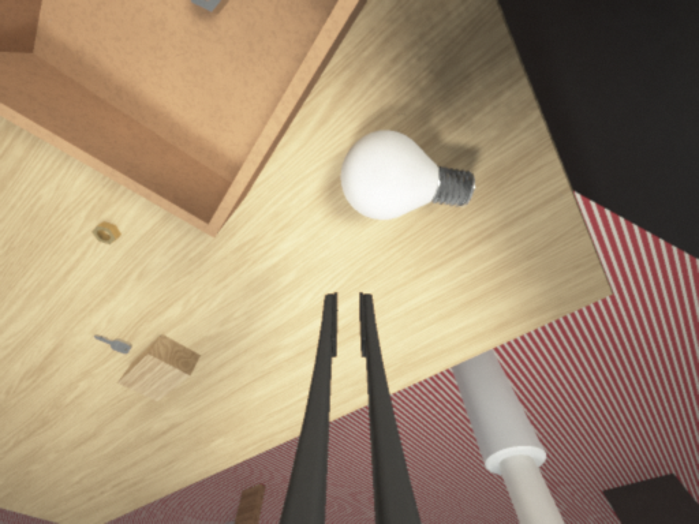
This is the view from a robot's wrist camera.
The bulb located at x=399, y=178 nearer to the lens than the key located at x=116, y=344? Yes.
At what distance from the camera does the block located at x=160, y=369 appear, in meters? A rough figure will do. Roughly 0.32 m from the viewpoint.
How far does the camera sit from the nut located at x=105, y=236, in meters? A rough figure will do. About 0.26 m.
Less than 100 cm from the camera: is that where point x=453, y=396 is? No.
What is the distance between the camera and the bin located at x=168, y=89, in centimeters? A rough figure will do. The camera is 20 cm from the bin located at x=168, y=89.
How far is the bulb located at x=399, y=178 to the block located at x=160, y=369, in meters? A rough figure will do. It's about 0.31 m.
